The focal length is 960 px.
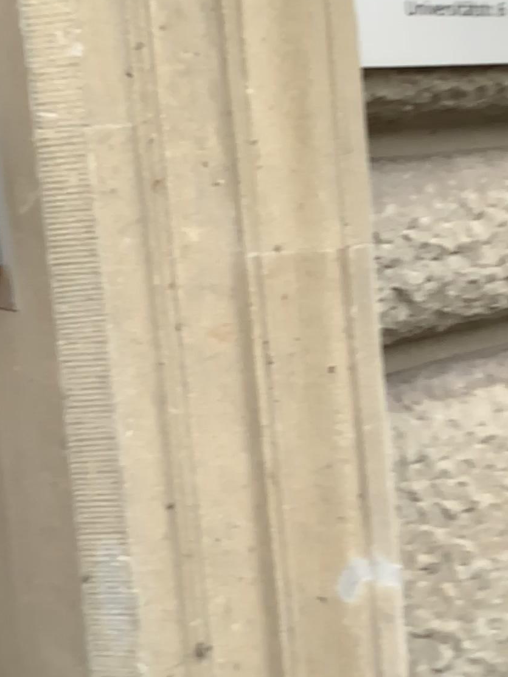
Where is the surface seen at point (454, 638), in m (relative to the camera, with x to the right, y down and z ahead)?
(0.22, 0.33, 1.08)

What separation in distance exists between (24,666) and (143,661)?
9.0 inches

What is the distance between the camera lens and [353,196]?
0.84m

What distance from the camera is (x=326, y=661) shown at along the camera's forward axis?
90 centimetres

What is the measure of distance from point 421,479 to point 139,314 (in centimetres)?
40

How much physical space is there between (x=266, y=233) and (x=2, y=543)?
0.42m

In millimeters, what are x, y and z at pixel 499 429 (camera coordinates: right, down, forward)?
(278, 102, 1101)

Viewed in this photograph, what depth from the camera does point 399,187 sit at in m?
1.01

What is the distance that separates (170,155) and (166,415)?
8.6 inches

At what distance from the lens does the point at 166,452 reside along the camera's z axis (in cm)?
83

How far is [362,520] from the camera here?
884 millimetres

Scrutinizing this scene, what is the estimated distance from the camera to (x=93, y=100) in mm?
760

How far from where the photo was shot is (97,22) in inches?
29.7

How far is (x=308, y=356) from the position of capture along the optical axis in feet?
2.79

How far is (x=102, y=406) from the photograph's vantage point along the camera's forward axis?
0.80 metres

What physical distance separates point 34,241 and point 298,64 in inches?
10.6

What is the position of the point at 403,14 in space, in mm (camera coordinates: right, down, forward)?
(151, -326, 944)
